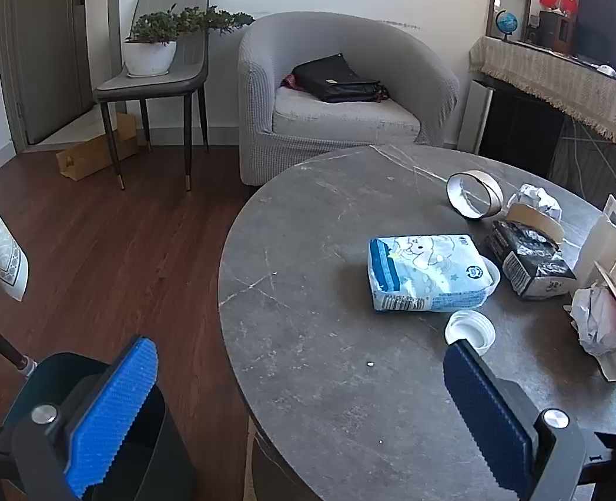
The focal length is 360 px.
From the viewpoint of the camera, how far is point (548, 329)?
0.688ft

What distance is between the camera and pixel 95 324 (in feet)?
2.610

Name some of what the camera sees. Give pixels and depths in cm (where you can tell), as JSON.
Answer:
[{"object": "grey armchair", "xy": [344, 122], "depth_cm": 105.5}, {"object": "tissue pack", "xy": [427, 271], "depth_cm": 21.4}, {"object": "dark green bin", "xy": [142, 460]}, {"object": "potted plant", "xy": [151, 48], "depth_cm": 109.4}]

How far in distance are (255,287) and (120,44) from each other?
5.776 ft

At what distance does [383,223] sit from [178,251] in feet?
2.897

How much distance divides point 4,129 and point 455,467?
2.451 metres

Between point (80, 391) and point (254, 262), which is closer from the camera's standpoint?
point (80, 391)

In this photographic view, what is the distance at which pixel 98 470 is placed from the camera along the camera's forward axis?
6.2 centimetres

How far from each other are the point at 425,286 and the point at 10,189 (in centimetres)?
191.0

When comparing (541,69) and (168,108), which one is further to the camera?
(168,108)

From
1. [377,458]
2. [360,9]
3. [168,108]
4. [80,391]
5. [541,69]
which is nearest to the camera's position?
[80,391]

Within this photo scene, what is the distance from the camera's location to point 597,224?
0.207 m

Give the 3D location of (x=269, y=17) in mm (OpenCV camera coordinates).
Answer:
(-148, -929, 1221)

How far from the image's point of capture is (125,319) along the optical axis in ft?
2.713

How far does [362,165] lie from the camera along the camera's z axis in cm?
39.0

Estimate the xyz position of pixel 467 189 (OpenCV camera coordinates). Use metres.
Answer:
(0.177, -0.067, 0.368)

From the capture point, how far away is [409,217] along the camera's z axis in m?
0.310

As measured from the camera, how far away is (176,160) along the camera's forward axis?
1568 millimetres
